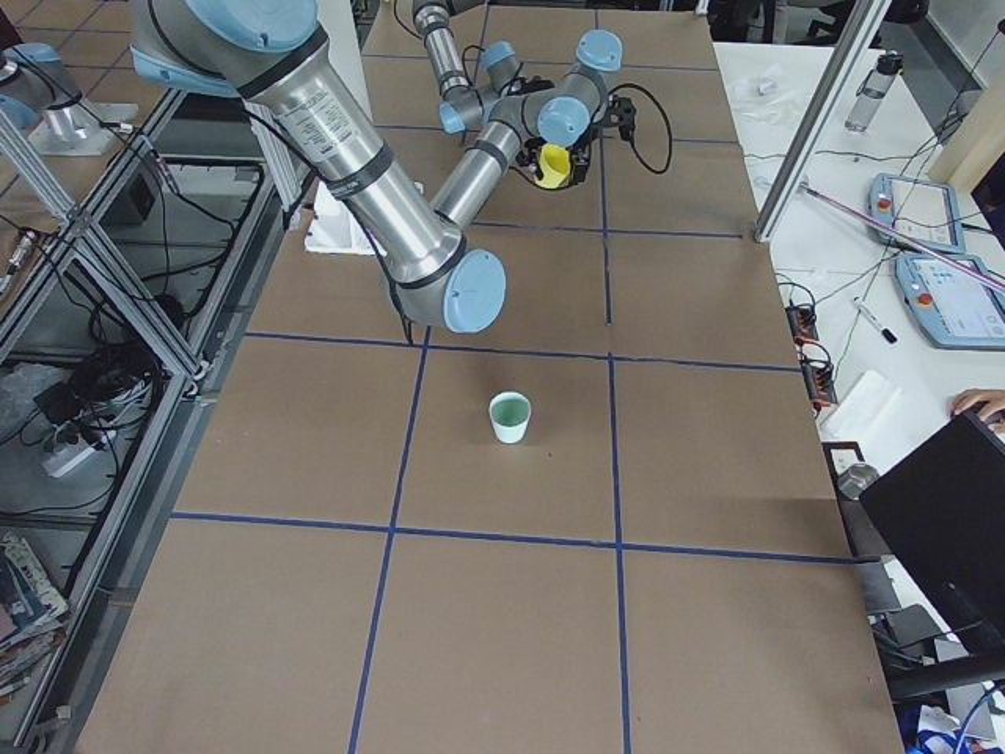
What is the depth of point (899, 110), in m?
1.961
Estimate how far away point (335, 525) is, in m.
1.026
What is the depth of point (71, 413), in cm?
195.4
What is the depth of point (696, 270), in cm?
139.1
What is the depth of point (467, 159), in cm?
99.6
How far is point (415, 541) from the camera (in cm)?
100.8
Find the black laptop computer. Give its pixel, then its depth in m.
(939, 512), 0.831 m
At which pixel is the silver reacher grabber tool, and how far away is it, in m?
(924, 245), 1.519 m
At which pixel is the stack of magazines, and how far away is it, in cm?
(33, 613), 151.8 cm
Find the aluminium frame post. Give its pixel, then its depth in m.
(866, 27), 1.017 m
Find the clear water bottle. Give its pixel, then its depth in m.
(872, 91), 1.822 m
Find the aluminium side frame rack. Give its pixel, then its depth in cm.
(123, 299), 175.9 cm
